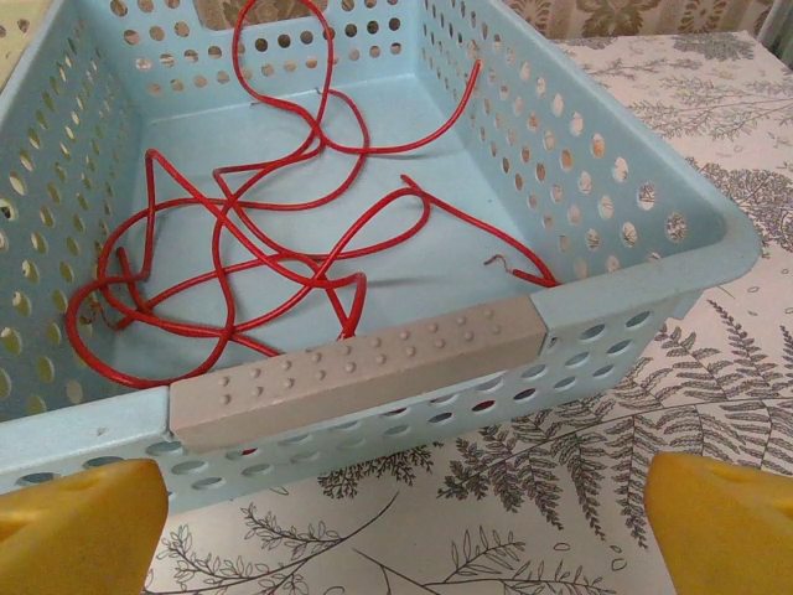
TCP correction for the blue plastic basket seen at [620, 236] (cm): right by 7.6, up by 2.0
the blue plastic basket seen at [620, 236] offset from the jaw tips along pointing direction (cm): 9.0
